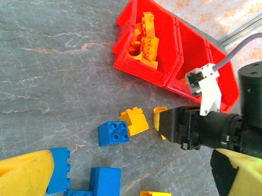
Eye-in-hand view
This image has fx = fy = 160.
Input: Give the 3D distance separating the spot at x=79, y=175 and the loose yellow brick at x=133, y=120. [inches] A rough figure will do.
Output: approx. 4 in
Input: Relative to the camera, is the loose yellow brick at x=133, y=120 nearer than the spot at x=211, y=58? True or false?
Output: true
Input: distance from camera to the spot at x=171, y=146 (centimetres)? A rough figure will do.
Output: approx. 33 cm
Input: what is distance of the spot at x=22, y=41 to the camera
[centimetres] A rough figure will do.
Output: approx. 24 cm
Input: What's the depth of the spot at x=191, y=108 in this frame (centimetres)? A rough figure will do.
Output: approx. 26 cm
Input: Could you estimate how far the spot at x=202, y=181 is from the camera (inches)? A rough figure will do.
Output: approx. 14 in
